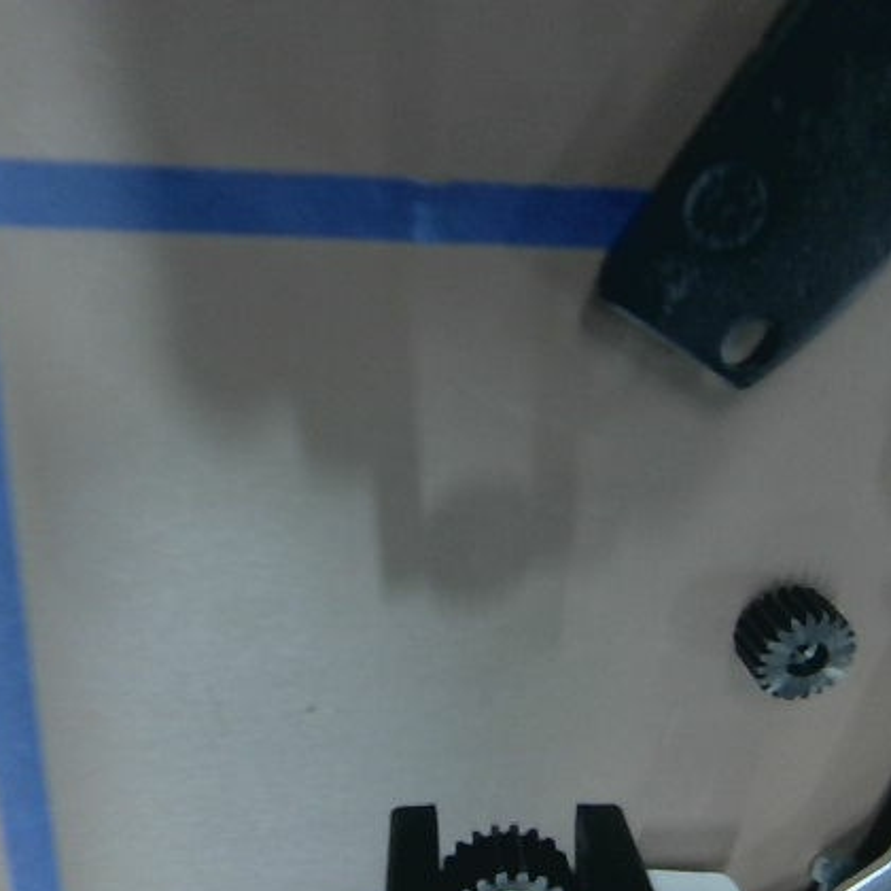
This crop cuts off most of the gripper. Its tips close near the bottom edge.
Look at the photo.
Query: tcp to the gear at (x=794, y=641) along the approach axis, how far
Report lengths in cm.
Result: 3.9 cm
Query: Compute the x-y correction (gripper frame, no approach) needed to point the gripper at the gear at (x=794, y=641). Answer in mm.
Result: right by 60 mm and up by 28 mm
